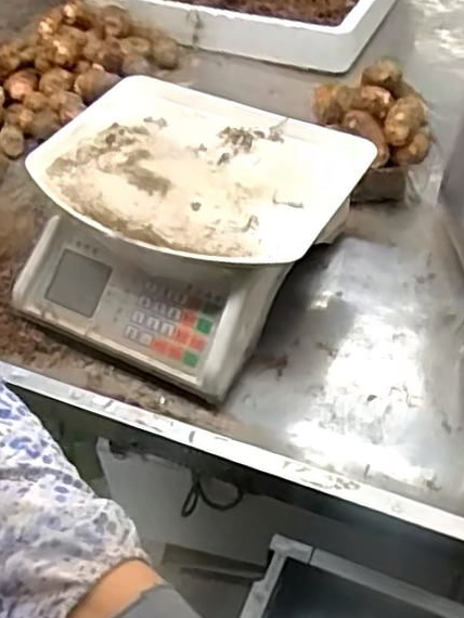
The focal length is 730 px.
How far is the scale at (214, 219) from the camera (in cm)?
73.2
